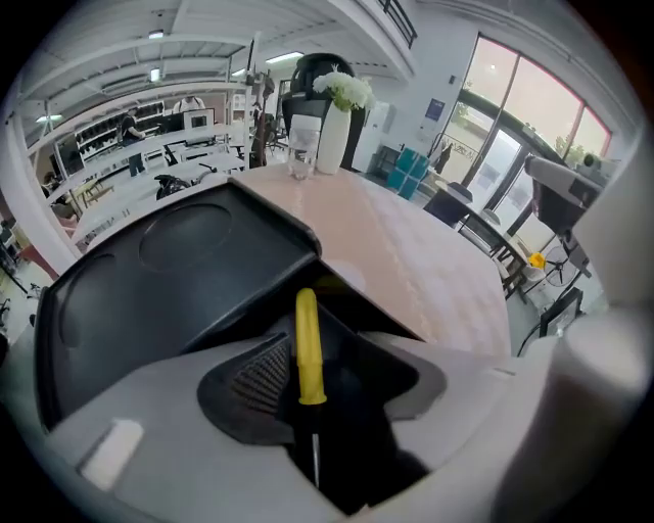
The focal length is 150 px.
So how far away from us is the point at (235,146) in this picture?
A. 1035 mm B. 557 mm C. 1922 mm
=> C
If you measured from the camera, how much farther would the point at (458,236) be than the point at (191,218)?
A. 150 mm B. 236 mm
=> B
What depth would a depth sensor at the camera report for the point at (376,157)?
A. 1401 mm B. 3267 mm C. 917 mm D. 2139 mm
=> B
